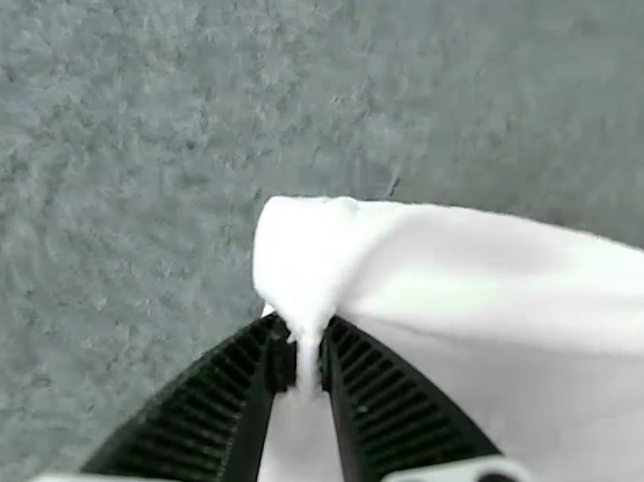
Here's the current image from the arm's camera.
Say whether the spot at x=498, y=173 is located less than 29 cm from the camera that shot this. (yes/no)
Yes.
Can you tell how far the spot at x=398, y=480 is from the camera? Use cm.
Looks like 7.5 cm.
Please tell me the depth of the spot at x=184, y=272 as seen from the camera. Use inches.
The spot at x=184, y=272 sits about 7.4 in away.
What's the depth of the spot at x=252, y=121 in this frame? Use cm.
The depth is 20.2 cm.
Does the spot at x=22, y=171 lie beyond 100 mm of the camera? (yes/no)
Yes.
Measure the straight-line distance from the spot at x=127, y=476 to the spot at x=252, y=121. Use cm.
approx 14.8 cm
